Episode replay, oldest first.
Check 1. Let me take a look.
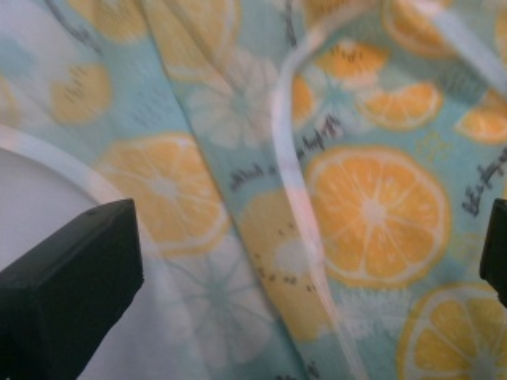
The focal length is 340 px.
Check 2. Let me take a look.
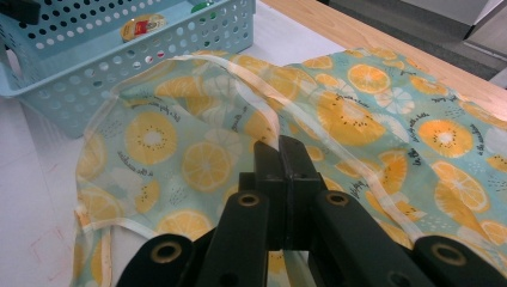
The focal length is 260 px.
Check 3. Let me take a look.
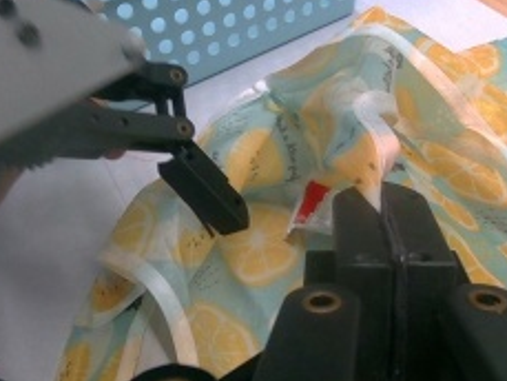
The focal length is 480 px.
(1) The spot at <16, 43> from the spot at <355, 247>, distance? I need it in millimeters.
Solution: 84 mm
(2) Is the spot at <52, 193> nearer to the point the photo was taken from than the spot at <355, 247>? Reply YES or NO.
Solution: NO
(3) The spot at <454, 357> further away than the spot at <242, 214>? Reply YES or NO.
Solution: NO
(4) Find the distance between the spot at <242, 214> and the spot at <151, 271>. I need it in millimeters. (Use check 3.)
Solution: 43 mm
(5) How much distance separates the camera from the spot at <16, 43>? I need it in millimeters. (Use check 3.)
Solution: 111 mm
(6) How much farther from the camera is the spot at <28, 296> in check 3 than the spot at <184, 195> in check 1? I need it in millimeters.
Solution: 136 mm
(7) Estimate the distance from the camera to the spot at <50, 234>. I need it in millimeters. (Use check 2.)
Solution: 237 mm
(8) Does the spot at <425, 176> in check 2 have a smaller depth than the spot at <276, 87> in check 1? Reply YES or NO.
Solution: NO
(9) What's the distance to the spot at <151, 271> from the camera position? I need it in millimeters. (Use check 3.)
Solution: 205 mm
